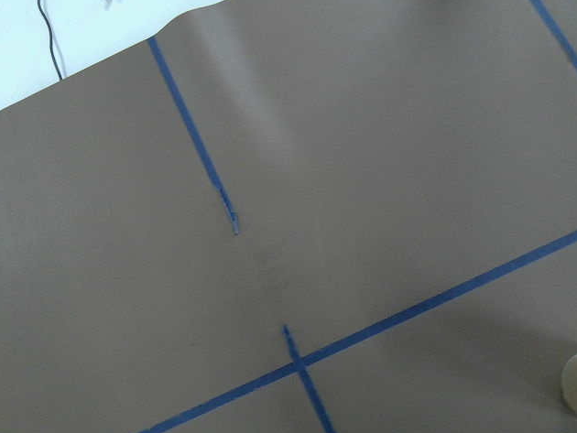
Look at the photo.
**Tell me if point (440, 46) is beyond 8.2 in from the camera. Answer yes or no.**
yes

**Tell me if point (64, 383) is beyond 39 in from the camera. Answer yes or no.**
no

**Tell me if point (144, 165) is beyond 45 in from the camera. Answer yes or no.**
no

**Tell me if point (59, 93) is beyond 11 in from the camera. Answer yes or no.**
yes

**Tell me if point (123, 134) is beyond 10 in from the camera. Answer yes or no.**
yes

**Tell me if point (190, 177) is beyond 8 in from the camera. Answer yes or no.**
yes

